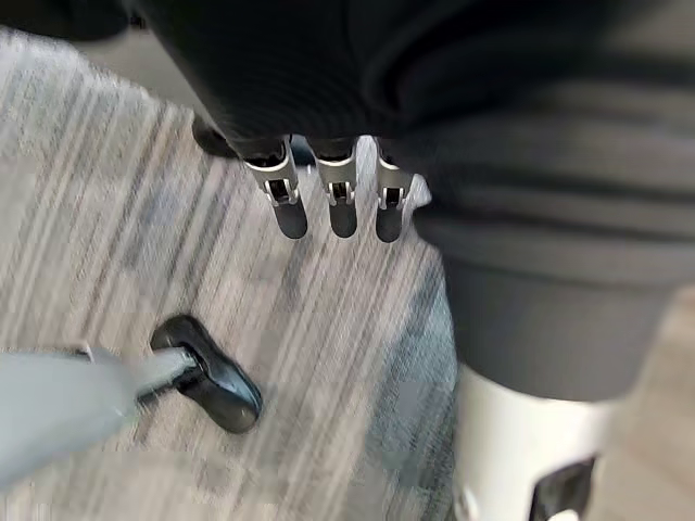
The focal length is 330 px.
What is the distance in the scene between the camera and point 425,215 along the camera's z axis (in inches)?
2.93

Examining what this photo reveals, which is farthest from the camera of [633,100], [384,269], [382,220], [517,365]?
[384,269]

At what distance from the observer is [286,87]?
6.7 cm

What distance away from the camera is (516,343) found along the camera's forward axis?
7.0 cm

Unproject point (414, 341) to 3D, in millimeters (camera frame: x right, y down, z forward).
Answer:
(90, 110, 510)

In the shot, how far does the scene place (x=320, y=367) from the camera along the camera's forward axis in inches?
20.39

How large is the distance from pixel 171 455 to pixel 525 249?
0.649 metres

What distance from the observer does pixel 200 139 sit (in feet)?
1.657

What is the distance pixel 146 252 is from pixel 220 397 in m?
0.257

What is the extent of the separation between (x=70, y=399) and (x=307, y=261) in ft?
1.040

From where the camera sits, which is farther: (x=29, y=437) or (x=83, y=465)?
(x=83, y=465)

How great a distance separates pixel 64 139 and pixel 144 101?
0.463 ft

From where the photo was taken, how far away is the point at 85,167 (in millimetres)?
516

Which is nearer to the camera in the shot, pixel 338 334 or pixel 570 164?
pixel 570 164

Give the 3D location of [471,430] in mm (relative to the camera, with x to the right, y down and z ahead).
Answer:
(31, 44, 90)

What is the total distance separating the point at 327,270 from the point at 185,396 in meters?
0.291

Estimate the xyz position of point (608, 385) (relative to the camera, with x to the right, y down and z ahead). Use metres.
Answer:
(0.052, 0.024, 0.068)

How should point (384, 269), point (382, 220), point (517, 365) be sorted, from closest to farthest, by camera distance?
point (517, 365), point (382, 220), point (384, 269)

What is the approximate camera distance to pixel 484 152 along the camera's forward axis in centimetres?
5.8

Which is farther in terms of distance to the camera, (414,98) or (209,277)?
(209,277)

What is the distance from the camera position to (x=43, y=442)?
23.6 cm

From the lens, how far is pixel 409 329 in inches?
20.04

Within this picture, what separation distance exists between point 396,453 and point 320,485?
5.23 inches
